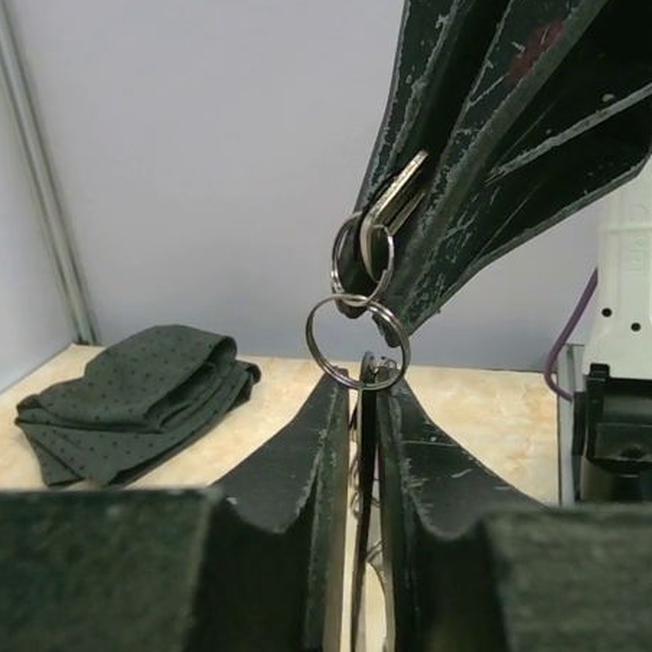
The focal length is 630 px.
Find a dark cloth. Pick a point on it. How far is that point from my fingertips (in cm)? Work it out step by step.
Where the fingertips would meet: pixel (363, 387), depth ≈ 14.9 cm
Dark cloth: pixel (108, 421), depth ≈ 67.7 cm
Ahead = object depth − fingertip depth = 67.7 − 14.9 = 52.8 cm
Right of the fingertips ≈ -27.7 cm
Down from the fingertips ≈ 10.7 cm
Straight-line distance = √(ahead² + right² + down²) = √(52.8² + (-27.7)² + 10.7²) = 60.6 cm
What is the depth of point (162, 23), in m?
0.77
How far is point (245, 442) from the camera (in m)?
0.68
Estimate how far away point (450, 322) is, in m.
0.82
